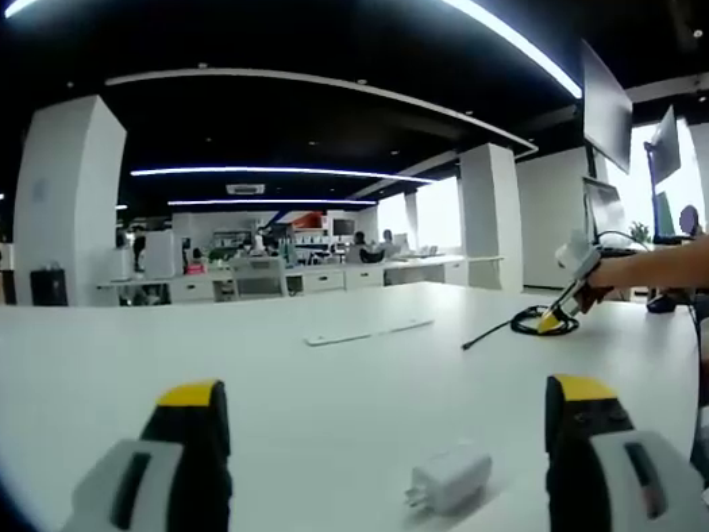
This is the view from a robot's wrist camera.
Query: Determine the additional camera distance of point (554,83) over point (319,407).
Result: approx. 1.96 meters
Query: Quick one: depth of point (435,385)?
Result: approx. 0.33 meters
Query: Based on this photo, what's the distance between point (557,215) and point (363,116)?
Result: approx. 3.66 meters
